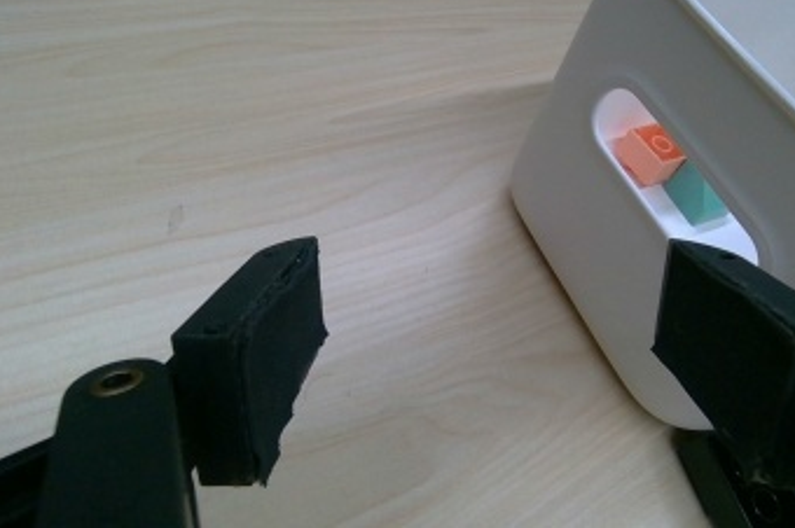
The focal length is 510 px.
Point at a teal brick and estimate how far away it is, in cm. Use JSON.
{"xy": [697, 197], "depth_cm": 29.9}
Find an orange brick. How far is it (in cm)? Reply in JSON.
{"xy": [653, 153], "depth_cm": 30.3}
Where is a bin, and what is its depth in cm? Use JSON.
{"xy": [585, 237], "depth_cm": 22.6}
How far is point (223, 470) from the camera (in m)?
0.073
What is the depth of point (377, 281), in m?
0.244
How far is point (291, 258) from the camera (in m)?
0.093
